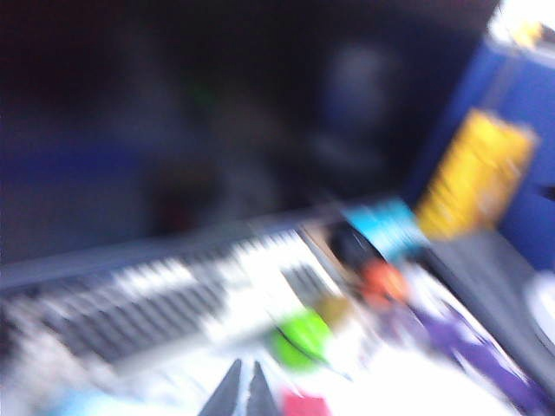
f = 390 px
| the green ball at (299, 344) breadth | 8.1 cm |
